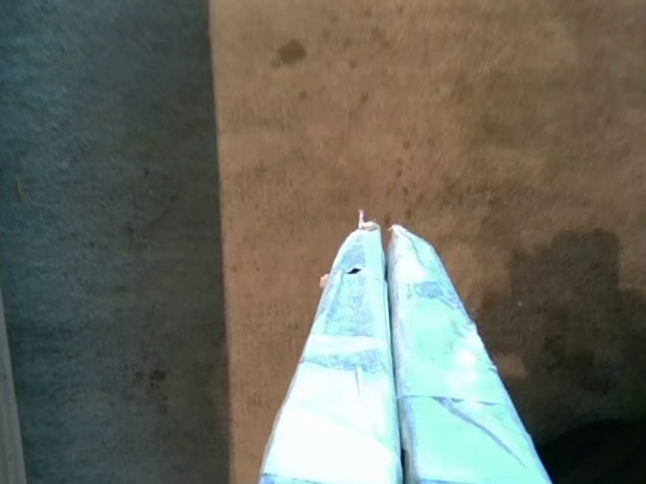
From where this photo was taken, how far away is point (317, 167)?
54cm.
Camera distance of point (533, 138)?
53cm.
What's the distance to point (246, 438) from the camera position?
58cm.
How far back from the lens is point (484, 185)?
54cm.
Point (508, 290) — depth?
55cm.
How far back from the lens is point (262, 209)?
55cm.
